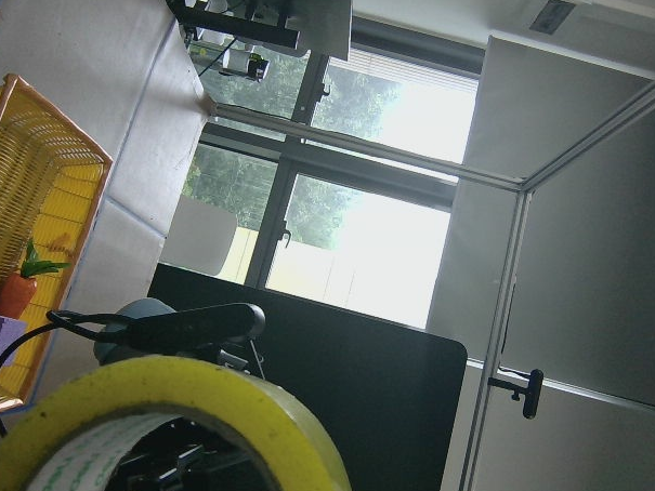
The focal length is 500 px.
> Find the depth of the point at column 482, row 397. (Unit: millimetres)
It's 1360 millimetres away.
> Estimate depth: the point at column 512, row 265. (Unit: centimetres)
About 136.5 centimetres.
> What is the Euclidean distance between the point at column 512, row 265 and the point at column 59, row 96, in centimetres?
Best guess: 112.5 centimetres.
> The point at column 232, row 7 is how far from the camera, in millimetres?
Around 1259 millimetres.
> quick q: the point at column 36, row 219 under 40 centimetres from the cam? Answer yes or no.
no
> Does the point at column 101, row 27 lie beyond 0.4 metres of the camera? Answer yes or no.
yes
